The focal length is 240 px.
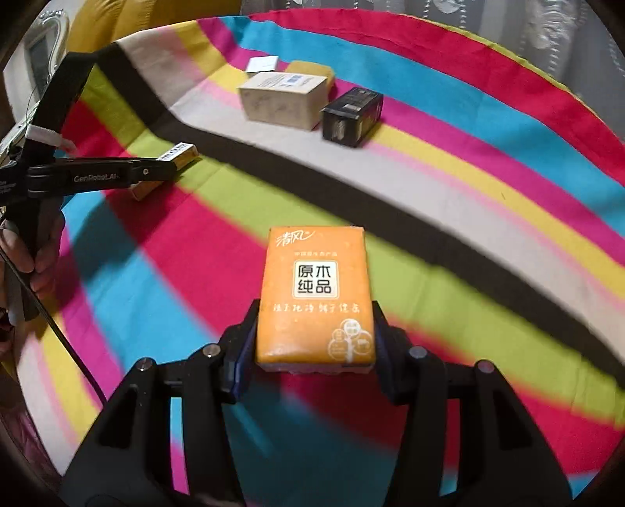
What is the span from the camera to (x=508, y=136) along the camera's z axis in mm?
197

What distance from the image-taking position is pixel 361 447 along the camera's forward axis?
0.08m

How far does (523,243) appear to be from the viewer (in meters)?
0.16

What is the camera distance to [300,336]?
0.297 ft

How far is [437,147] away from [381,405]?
0.26 meters

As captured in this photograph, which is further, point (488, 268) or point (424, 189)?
point (424, 189)

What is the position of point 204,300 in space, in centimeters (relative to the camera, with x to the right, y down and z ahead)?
(-6.5, 3.3, 12.8)

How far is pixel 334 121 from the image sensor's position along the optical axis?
0.21 m

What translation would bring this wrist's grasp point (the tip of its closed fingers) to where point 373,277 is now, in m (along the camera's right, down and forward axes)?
(0.033, -0.016, 0.010)

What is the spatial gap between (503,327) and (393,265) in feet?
0.30

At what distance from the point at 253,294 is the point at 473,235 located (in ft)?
0.55

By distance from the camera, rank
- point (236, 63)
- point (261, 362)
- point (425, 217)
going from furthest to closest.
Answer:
point (236, 63), point (425, 217), point (261, 362)

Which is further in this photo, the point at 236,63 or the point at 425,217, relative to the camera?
the point at 236,63

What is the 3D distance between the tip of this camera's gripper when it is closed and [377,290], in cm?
3.6

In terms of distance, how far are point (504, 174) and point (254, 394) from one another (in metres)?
0.32

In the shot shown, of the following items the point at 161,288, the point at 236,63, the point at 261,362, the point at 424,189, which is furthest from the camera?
the point at 236,63

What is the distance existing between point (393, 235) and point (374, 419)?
0.381 ft

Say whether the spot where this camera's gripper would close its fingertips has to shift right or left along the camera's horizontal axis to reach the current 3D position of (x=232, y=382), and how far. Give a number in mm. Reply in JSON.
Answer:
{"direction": "left", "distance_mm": 27}

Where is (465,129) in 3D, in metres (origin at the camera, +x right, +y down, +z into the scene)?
(0.181, -0.139, 0.226)

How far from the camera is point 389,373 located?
0.07m

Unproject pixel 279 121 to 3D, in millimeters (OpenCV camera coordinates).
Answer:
(-41, -141, 248)

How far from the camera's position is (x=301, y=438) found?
86 millimetres

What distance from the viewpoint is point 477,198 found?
189 millimetres

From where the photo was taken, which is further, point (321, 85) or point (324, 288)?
point (321, 85)

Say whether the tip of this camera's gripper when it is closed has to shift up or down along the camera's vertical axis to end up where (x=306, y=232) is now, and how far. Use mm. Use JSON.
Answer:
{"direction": "up", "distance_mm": 43}

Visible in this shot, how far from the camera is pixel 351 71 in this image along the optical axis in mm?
260

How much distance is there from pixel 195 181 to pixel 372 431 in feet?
0.74
